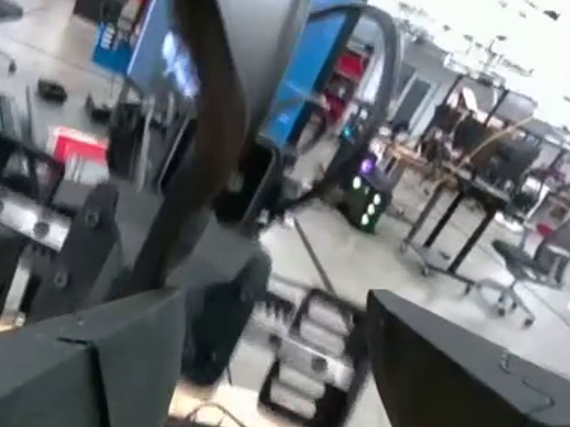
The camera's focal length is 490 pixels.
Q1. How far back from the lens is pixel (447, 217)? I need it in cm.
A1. Its depth is about 542.5 centimetres.

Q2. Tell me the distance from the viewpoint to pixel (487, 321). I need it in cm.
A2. About 453.2 centimetres.

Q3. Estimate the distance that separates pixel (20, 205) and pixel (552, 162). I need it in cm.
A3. Around 565.2 centimetres.

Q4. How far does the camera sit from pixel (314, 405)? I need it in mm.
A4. The camera is 209 millimetres from pixel (314, 405).

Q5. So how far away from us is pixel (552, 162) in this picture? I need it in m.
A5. Its depth is about 5.133 metres.

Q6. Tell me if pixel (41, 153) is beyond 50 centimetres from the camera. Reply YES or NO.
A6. NO

